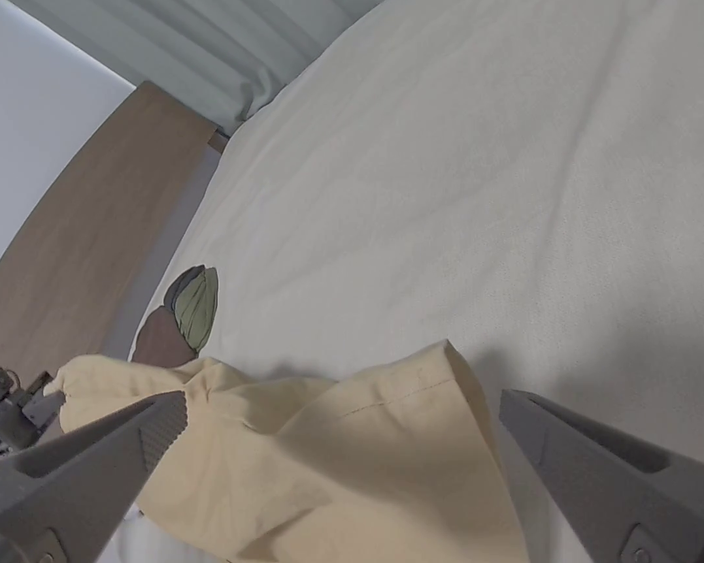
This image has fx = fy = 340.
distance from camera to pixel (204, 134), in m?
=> 1.287
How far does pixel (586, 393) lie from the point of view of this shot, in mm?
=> 150
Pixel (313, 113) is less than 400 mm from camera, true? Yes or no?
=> no
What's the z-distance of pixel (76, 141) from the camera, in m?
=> 0.965
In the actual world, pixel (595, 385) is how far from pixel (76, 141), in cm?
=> 151.6
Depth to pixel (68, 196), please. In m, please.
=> 0.873
